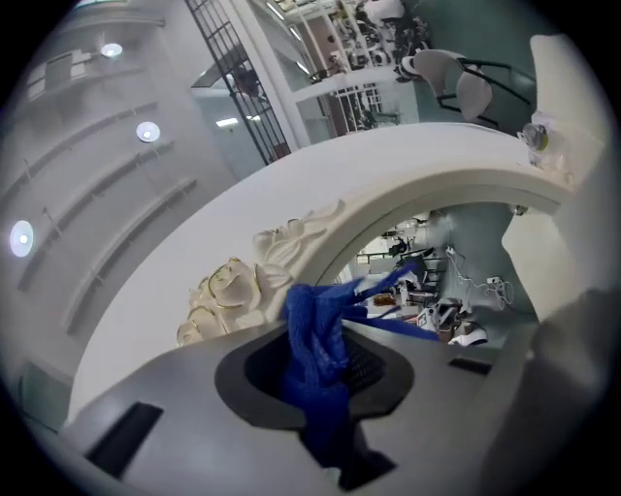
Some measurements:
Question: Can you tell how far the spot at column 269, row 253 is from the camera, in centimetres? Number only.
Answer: 12.7

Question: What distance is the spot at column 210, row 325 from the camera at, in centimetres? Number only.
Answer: 8.0

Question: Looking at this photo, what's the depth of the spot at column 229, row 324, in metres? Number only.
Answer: 0.085

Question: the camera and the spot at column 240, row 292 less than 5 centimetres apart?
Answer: No

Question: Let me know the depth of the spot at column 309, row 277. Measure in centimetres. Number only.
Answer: 12.6

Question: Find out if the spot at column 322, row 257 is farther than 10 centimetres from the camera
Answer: Yes

